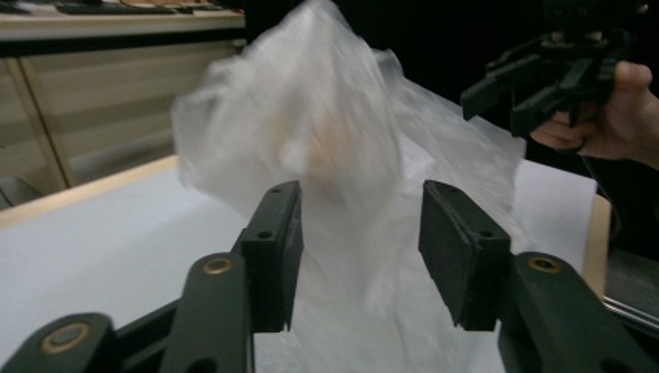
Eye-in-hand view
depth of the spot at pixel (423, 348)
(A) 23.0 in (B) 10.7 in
B
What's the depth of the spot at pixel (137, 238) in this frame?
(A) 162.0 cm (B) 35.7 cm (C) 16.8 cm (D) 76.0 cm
B
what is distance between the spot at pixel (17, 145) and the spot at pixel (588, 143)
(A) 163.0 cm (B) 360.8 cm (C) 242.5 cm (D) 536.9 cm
A
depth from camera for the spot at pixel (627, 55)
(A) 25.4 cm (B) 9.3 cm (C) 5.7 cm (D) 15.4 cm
A
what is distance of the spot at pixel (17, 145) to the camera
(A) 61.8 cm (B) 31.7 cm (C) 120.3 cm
C
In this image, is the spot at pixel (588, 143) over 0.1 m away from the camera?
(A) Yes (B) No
A
